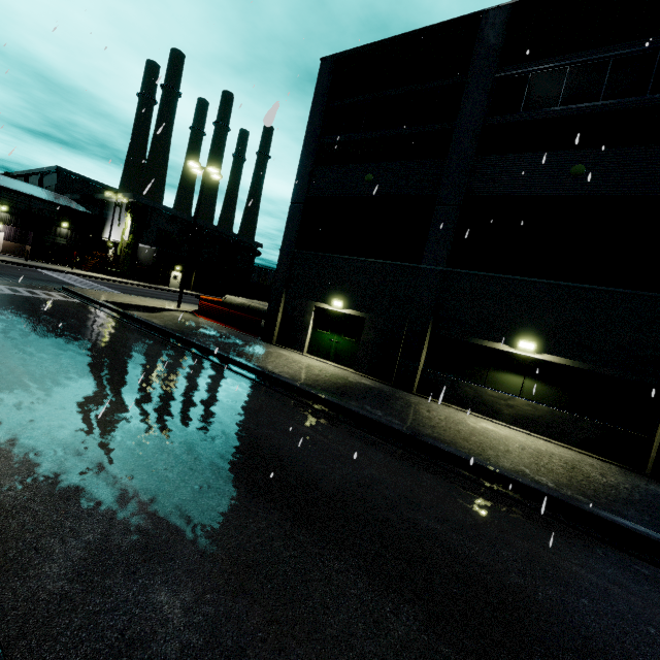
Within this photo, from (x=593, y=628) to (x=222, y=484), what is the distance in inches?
185

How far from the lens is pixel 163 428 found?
594 centimetres

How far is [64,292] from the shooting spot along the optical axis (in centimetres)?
1973

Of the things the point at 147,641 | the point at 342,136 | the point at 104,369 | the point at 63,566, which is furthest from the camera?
the point at 342,136

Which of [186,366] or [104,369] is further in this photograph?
[186,366]

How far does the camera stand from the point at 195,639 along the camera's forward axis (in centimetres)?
261

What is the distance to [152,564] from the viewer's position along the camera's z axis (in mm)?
3184

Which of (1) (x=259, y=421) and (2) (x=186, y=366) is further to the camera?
(2) (x=186, y=366)

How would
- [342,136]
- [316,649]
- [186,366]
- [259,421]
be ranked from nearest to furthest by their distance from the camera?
1. [316,649]
2. [259,421]
3. [186,366]
4. [342,136]

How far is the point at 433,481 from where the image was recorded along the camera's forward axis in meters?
6.31

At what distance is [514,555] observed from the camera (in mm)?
4609

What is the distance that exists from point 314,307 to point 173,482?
1256 cm

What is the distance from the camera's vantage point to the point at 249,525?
13.1 feet

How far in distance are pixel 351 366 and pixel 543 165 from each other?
34.7ft

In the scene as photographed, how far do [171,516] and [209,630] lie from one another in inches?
58.2

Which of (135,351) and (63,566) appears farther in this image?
(135,351)

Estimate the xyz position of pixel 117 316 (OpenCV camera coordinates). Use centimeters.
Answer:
(-1021, -67, 1583)

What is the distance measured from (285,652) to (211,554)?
3.96 ft

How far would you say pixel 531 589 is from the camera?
4023 millimetres

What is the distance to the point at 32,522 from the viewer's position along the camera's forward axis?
335 centimetres

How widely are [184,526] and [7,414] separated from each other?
3866mm

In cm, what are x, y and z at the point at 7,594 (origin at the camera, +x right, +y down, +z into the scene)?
(-257, 211, 263)

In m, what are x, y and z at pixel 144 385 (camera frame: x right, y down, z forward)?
(-4.40, 1.31, 7.85)
